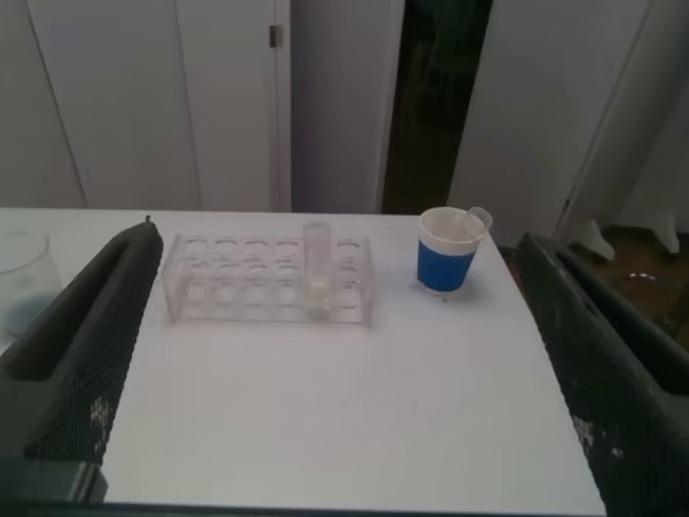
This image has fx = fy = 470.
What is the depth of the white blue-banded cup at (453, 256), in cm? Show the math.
Real size ≈ 10.1 cm
Edge pixels: (452, 291), (456, 209)
Size in the image = √((456 - 452)² + (291 - 209)²) = 82 px
Depth = focal length × real size / size in the image = 470 × 10.1 / 82 = 57.9 cm
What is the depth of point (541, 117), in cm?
145.4
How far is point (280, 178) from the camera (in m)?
1.219
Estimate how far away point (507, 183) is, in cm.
160.9
